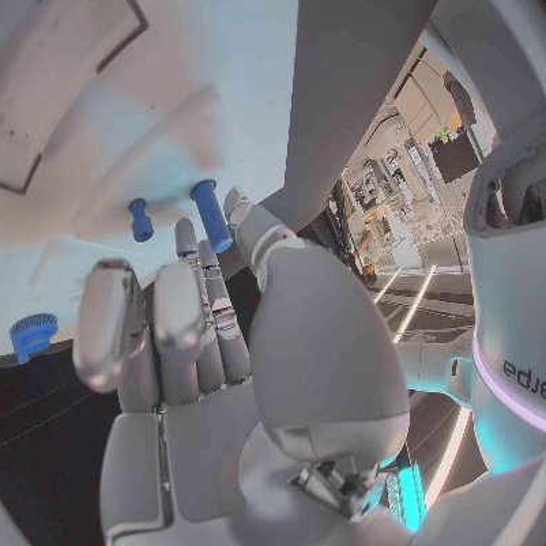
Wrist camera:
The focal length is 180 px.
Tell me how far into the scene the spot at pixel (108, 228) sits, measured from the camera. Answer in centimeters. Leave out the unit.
9.3
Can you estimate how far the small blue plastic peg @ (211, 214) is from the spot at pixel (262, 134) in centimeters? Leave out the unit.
6.4
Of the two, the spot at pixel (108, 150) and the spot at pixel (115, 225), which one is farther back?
spot at pixel (115, 225)
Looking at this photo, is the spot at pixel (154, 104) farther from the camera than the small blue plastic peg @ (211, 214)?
no
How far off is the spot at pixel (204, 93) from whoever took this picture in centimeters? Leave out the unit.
7.3
